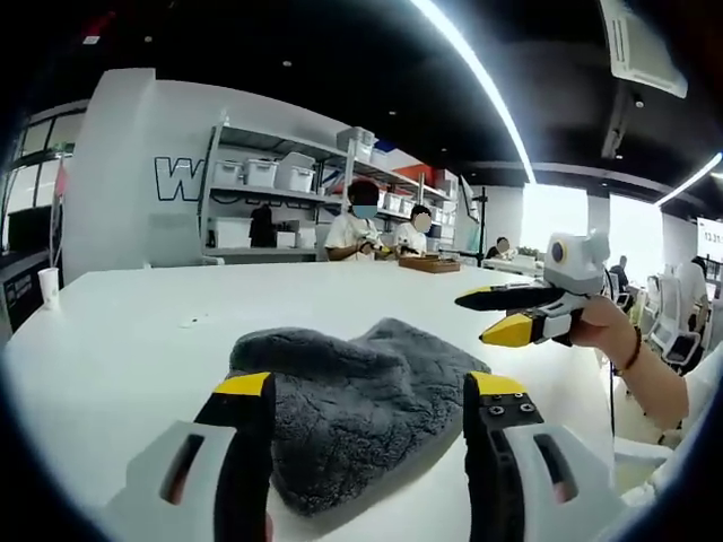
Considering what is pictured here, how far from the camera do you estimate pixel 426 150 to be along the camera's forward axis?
418.5 cm

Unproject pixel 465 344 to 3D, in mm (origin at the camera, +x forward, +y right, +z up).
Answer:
(383, 177, -131)

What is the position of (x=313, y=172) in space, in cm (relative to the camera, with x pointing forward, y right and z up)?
(221.6, -52.4, 98.9)

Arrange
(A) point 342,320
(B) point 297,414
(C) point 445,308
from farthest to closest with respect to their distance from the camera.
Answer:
(C) point 445,308
(A) point 342,320
(B) point 297,414

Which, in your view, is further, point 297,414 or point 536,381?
point 536,381

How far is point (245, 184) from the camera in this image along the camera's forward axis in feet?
6.150

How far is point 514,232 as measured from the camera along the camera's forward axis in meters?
4.751

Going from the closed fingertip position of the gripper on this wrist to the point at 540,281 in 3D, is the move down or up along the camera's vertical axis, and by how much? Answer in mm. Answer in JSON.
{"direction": "up", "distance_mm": 36}

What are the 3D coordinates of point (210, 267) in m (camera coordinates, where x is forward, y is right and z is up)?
(0.832, -0.635, 0.016)

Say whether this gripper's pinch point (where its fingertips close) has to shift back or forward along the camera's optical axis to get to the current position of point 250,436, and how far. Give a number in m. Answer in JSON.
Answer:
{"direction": "back", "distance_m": 0.069}

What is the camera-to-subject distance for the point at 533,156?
3.484 meters

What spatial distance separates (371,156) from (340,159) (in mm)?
421

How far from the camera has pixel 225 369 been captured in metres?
0.235

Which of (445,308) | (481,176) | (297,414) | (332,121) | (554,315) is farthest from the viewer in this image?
(481,176)

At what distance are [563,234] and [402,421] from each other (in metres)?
0.260

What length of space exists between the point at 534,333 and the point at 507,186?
6.026 m

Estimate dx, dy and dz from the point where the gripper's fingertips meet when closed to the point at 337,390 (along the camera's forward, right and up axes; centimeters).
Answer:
(4.8, -2.0, -4.4)

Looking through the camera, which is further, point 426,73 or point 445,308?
point 426,73

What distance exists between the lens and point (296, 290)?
0.632 m

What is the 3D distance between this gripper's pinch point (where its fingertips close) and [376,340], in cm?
16.9

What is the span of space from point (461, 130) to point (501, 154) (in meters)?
1.304

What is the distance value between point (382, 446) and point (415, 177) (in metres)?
4.848

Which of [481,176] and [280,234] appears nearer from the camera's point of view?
[280,234]

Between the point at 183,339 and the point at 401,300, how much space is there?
20.78 inches

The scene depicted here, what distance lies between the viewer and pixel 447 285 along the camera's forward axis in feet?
3.067

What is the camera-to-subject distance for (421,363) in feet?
0.732

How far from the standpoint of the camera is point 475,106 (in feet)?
8.111
